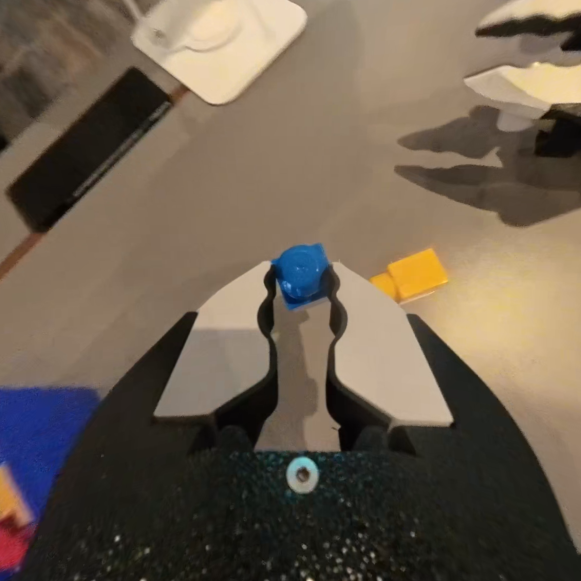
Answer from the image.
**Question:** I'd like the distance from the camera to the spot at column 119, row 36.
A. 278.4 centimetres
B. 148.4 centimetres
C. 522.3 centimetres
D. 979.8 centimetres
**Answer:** B

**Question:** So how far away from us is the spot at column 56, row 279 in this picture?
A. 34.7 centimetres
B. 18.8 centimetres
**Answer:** A

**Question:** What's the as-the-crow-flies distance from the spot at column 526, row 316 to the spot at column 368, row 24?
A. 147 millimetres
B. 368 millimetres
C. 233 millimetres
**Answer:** B

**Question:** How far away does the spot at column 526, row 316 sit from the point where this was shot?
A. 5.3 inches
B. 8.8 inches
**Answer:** B

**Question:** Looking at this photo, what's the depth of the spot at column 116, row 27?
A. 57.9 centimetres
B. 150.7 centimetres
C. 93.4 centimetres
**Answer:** B

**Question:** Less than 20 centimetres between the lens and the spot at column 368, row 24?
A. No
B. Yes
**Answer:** A

